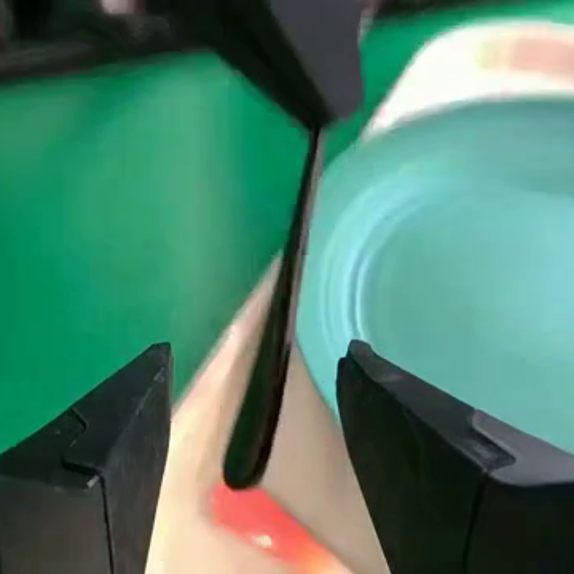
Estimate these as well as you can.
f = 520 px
The spoon at [271, 343] lies ahead of the gripper tips, along the gripper axis, by 122 mm.
With the gripper as reference, the spoon at [271, 343] sits to the right.
